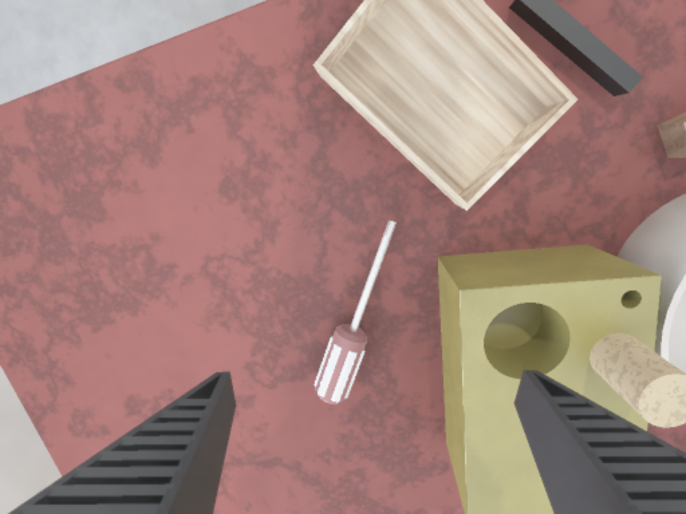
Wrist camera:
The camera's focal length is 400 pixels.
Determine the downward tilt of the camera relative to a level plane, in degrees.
75 deg
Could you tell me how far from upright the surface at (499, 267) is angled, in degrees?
0 deg
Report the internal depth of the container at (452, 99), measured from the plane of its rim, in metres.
0.030 meters
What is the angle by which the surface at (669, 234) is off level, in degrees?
84 deg
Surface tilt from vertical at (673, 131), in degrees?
0 deg
